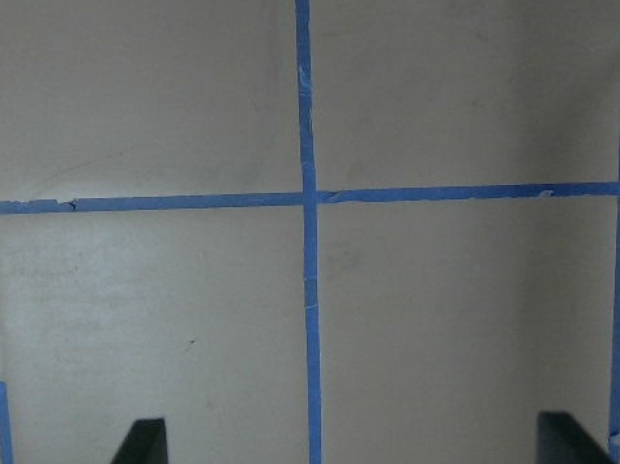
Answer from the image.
[request] Tell me how far it is between the surface at (x=458, y=419) and the surface at (x=216, y=391). Answer in inches.
[reply] About 7.6 inches apart.
[request] How far do you reckon the surface at (x=328, y=137) is from the surface at (x=20, y=283), in inches?
[reply] Approximately 10.3 inches.
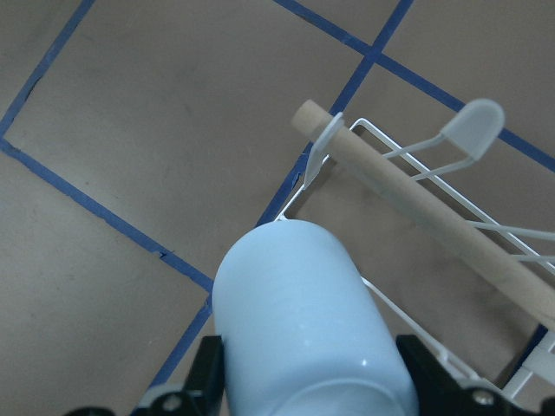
[request] Tell me how far it is between the surface at (x=473, y=145) and the surface at (x=117, y=199). Answer in inches.
[reply] About 11.0 inches apart.
[request] How far do you reckon the surface at (x=301, y=364) is from the surface at (x=359, y=94), in inches?
[reply] Approximately 10.7 inches.
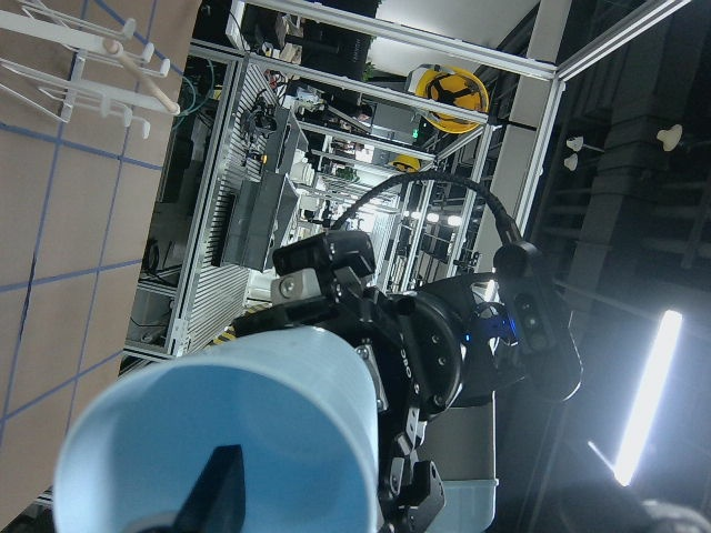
[request] Tell me how far it is between the surface at (x=36, y=313) and the surface at (x=227, y=42). Answer in inches.
[reply] About 52.5 inches apart.
[request] How far do you reckon the surface at (x=493, y=62) is from the surface at (x=3, y=193), in inches?
[reply] Approximately 42.6 inches.
